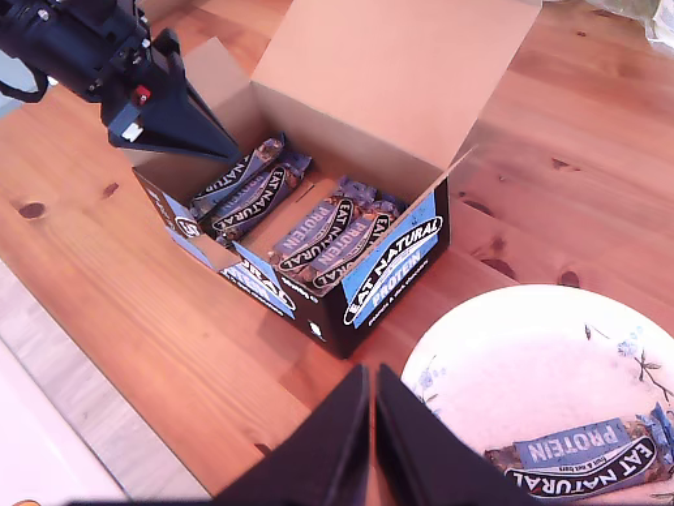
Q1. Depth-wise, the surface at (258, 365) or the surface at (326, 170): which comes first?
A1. The surface at (258, 365)

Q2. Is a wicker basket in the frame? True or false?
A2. False

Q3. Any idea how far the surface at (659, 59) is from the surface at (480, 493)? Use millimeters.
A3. Around 670 millimeters

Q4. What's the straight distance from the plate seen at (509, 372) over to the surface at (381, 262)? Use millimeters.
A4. Around 119 millimeters

